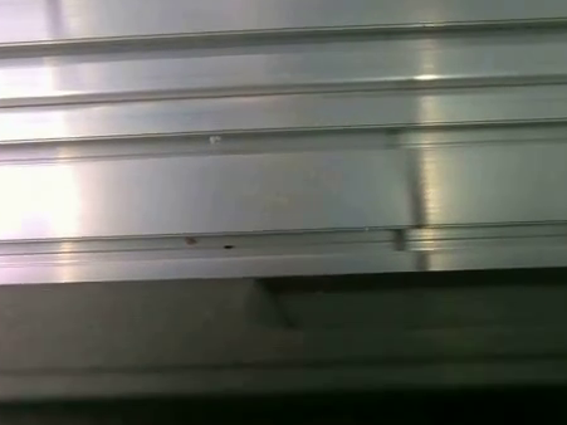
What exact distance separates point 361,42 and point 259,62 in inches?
1.52

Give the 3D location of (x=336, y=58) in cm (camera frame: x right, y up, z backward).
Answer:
(1.9, 5.7, -19.1)

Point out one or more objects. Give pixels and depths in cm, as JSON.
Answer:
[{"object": "table", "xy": [244, 169], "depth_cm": 20.0}]

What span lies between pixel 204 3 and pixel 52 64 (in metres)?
0.06

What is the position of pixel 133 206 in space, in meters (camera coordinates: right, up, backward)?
(-0.061, 0.002, -0.200)

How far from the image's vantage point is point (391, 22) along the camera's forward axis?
18.9 centimetres

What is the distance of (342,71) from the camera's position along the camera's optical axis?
0.19m

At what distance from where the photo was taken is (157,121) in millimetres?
189

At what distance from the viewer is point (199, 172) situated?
0.20 m

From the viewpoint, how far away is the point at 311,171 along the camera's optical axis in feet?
0.67

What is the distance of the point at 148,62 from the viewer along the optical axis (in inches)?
7.28

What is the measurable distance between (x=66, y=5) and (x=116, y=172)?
0.06 meters

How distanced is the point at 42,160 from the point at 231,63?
0.281 ft

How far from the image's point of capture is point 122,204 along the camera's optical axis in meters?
0.20

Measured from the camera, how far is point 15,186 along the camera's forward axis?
0.20 meters
